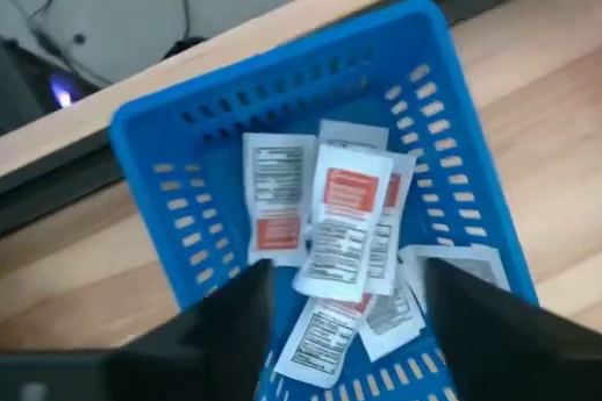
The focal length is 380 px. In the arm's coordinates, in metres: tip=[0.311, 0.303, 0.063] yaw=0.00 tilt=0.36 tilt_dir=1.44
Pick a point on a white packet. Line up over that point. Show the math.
White packet: at (277, 152)
Going straight down, the gripper lands at: (336, 258)
Offset right in the picture ≈ -0.025 m
Offset up in the picture ≈ 0.047 m
Picture right, in the arm's axes = (cos(yaw), sin(yaw)) = (cos(0.00), sin(0.00)) = (1.000, 0.000)
Picture up, in the arm's axes = (-sin(yaw), cos(yaw)) = (0.000, 1.000)
Move = offset right · picture right + offset up · picture up = -0.025 · (1.000, 0.000) + 0.047 · (0.000, 1.000) = (-0.025, 0.047) m
New position = tip + move = (0.311, 0.303) + (-0.025, 0.047) = (0.286, 0.350) m
Length of the move = √((-0.025)² + 0.047²) = 0.053 m
Lined up before moving (within 0.02 m)? 0.053 ≥ 0.02, so no
